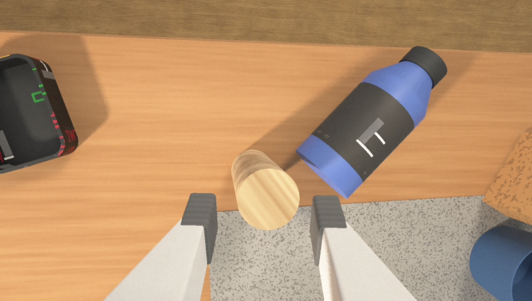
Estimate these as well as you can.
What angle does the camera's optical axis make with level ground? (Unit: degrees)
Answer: 80°.
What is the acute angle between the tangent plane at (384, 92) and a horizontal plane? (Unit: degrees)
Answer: 36°.
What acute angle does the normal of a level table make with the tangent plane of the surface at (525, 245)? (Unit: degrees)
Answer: 3°.
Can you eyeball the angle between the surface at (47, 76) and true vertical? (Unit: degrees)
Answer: 0°.
